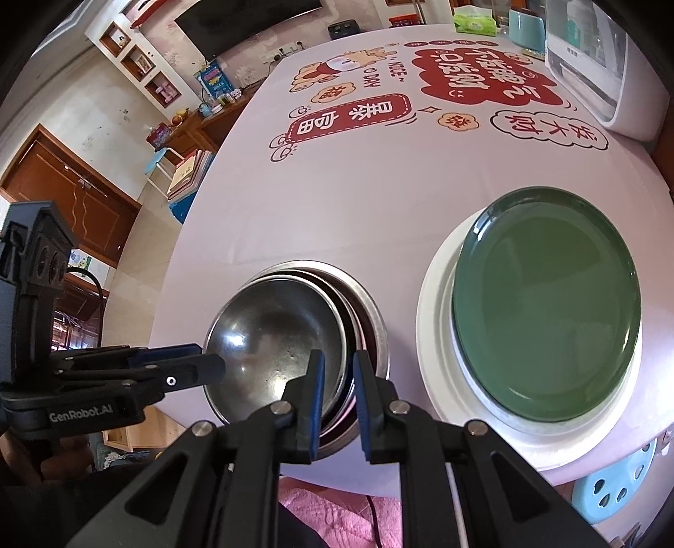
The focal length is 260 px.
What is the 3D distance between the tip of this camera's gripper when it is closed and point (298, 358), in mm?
45

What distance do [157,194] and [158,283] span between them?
1.512 meters

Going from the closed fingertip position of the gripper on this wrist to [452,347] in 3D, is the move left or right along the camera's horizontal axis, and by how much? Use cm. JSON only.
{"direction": "right", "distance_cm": 8.0}

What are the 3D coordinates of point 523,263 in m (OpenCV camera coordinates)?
(0.138, -0.021, 0.155)

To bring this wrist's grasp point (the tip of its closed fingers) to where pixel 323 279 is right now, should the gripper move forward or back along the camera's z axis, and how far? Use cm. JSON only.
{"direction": "forward", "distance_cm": 4.5}

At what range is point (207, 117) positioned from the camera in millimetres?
1741

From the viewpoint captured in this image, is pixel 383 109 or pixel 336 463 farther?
pixel 383 109

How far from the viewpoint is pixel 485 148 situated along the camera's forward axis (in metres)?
0.240

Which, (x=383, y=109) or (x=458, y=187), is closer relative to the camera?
(x=458, y=187)

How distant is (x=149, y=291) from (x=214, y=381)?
219.9 cm

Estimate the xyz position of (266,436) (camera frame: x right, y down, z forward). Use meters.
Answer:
(-0.021, 0.042, 0.065)

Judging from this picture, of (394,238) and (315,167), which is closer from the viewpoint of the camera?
(394,238)

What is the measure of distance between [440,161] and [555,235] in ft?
0.525

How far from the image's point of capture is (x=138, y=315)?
1.713 m

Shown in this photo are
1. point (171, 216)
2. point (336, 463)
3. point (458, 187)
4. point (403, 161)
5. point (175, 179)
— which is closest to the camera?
point (336, 463)

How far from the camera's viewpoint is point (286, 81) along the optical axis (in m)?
0.515

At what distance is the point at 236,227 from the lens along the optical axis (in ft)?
1.080

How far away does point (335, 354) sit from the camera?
0.149 m

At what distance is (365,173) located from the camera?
284mm

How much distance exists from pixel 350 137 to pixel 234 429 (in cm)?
36.6

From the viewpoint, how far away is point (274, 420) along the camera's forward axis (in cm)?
7.2

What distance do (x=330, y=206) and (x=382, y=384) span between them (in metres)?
0.230

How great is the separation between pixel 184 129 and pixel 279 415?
2.532m

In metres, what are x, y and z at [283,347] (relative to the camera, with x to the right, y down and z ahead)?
(-0.038, 0.039, 0.171)

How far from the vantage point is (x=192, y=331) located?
291 millimetres

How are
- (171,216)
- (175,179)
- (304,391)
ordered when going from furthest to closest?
(171,216) → (175,179) → (304,391)

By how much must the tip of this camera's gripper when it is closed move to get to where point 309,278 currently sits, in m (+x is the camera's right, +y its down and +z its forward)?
(-0.020, -0.045, 0.041)
